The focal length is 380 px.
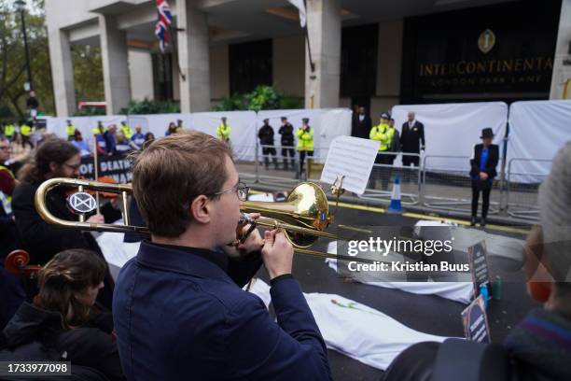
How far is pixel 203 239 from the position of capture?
3.89 ft

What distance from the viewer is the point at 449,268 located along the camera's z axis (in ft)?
5.28

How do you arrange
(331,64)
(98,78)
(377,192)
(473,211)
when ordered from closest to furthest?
(473,211) < (377,192) < (331,64) < (98,78)

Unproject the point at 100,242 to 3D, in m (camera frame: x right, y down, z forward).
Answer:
(-2.46, 0.69, 5.05)

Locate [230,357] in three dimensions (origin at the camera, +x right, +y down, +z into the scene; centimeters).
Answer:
(-14, 43, 99)

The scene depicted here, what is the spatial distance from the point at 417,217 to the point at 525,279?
6.70 metres

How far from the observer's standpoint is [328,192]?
241cm

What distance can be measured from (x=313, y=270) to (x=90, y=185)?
11.5 ft

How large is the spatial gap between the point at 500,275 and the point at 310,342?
1.24 metres

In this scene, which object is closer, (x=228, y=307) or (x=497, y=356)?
(x=497, y=356)

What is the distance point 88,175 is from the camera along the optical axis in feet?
22.8

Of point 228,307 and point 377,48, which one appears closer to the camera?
point 228,307

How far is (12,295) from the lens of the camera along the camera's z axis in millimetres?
2531

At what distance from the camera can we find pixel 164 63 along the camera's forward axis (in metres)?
30.8

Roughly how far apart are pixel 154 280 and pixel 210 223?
23cm

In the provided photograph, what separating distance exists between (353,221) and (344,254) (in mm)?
4900

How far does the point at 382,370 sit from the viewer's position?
2.86 m

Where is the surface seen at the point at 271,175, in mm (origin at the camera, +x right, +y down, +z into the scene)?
(-393, -447, 11047)

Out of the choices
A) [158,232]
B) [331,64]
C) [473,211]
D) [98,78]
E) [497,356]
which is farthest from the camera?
[98,78]

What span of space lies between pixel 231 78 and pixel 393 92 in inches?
490

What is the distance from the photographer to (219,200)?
1.18 m

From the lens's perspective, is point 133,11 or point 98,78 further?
point 98,78

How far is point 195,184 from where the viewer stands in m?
1.12
